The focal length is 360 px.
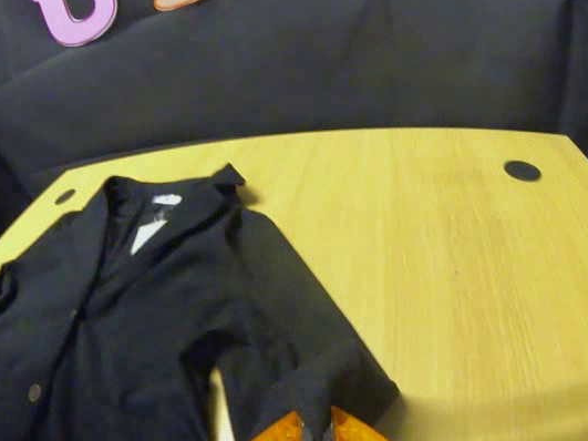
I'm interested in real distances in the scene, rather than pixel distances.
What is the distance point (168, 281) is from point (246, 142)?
0.389 m

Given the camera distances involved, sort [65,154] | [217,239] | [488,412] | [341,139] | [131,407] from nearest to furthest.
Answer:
[488,412]
[131,407]
[217,239]
[341,139]
[65,154]

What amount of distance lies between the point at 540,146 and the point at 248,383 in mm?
580

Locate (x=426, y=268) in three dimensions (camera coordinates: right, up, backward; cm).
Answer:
(12.5, -4.7, -32.5)

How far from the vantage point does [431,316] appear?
0.906 feet

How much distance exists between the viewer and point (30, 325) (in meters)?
0.348

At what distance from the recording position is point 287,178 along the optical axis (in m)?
0.526

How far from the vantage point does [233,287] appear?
0.339 meters

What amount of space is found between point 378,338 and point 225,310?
0.138 metres

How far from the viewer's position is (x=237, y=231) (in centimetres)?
41.4

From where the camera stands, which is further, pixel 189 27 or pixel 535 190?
pixel 189 27

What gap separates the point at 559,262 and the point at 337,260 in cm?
23.5

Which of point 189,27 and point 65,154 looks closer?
point 189,27

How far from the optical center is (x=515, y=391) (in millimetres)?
206

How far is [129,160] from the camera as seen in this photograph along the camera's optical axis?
766mm

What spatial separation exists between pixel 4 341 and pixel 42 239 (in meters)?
0.254

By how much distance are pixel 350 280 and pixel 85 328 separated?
288 millimetres

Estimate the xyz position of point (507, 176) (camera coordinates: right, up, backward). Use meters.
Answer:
(0.284, 0.081, -0.432)

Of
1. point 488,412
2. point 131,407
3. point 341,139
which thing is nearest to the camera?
point 488,412

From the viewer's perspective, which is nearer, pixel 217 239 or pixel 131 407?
pixel 131 407

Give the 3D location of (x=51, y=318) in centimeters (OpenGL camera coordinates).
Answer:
(-29.4, -11.6, -35.3)

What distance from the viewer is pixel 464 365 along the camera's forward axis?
0.234m

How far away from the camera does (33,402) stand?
25.0 centimetres
